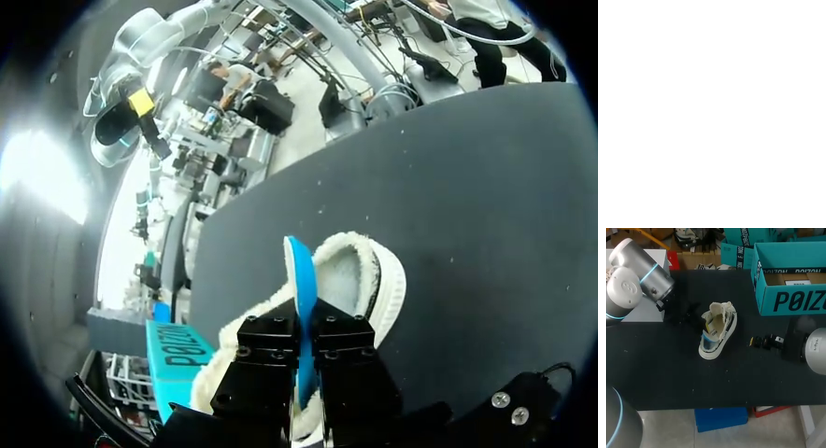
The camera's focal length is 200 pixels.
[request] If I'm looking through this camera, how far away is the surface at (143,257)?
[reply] Approximately 354.2 centimetres
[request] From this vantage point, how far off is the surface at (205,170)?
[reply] Approximately 348.6 centimetres
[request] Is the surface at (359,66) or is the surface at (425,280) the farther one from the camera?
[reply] The surface at (359,66)
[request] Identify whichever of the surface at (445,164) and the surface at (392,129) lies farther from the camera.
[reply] The surface at (392,129)
